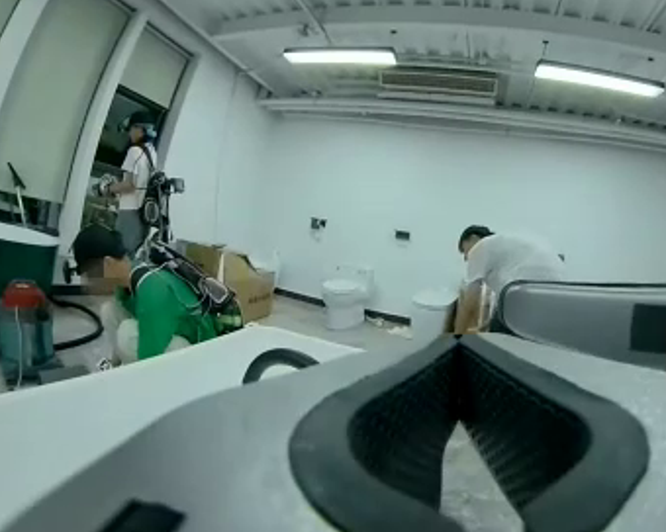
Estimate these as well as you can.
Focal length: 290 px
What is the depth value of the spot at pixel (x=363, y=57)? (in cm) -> 236.1 cm
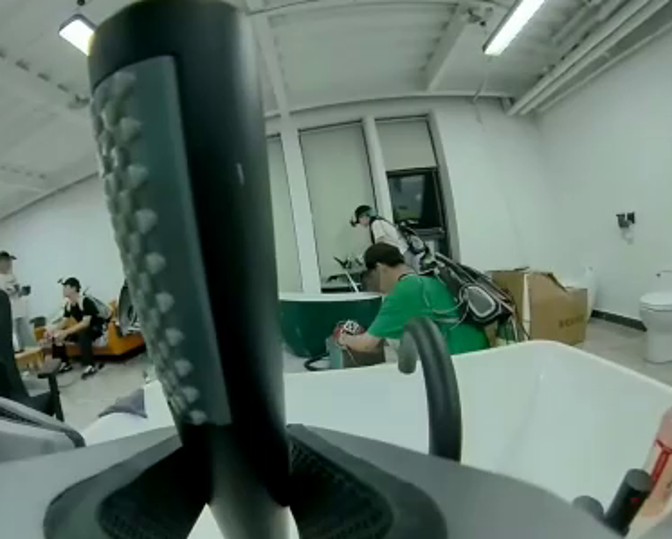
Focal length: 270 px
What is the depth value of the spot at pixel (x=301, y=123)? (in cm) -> 327.1 cm
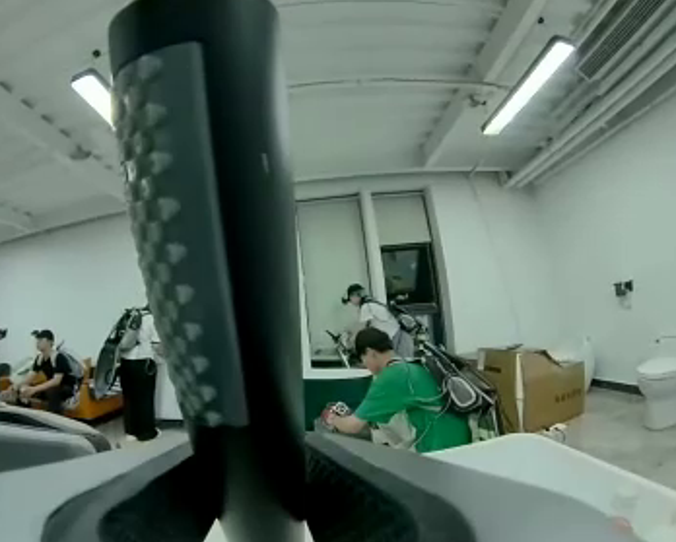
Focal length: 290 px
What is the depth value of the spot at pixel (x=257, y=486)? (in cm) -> 6.0 cm
